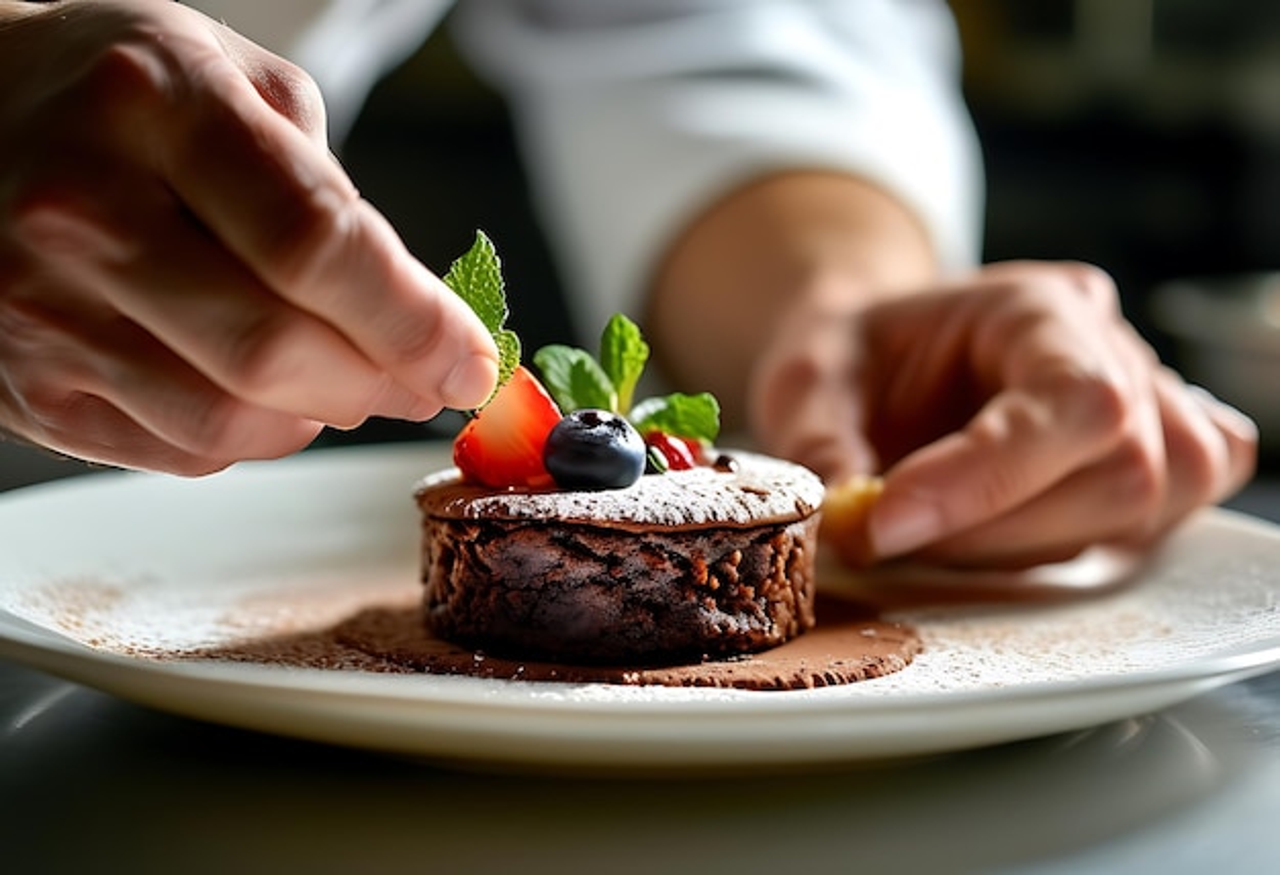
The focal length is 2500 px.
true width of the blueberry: 2 centimetres
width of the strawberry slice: 2 centimetres
